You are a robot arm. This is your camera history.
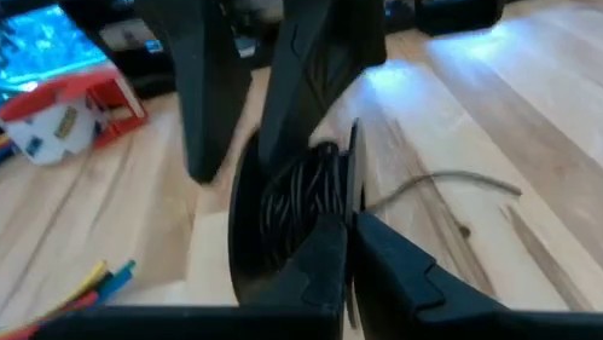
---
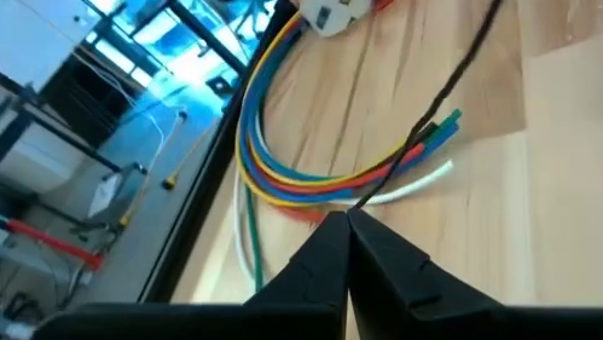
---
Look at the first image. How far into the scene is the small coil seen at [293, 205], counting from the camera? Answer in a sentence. As far as I can tell, the small coil seen at [293, 205] is 11.8 cm from the camera.
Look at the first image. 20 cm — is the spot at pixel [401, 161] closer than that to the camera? no
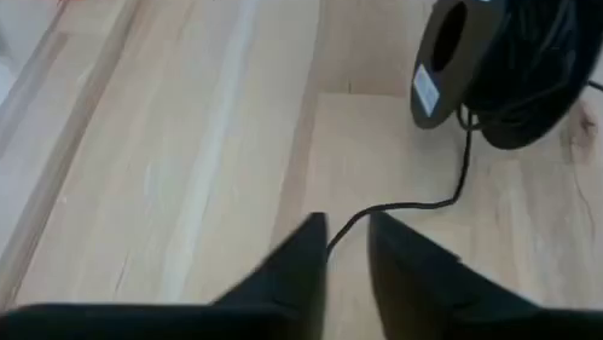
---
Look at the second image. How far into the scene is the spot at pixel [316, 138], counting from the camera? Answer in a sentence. Along the camera's viewing axis, the spot at pixel [316, 138] is 32.3 cm out.
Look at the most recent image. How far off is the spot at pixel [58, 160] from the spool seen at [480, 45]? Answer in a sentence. From the spool seen at [480, 45] to the spot at pixel [58, 160] it is 19.6 cm.
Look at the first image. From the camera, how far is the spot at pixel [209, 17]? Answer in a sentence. Measured from the camera, the spot at pixel [209, 17] is 14.8 cm away.
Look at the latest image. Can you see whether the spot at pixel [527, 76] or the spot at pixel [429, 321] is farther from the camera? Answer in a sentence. Of the spot at pixel [527, 76] and the spot at pixel [429, 321], the one with the larger depth is the spot at pixel [527, 76].
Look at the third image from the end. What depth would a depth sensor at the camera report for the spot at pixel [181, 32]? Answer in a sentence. The spot at pixel [181, 32] sits 14.2 cm from the camera.
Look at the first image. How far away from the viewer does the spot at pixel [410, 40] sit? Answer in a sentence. Seen from the camera, the spot at pixel [410, 40] lies at a depth of 42.2 cm.
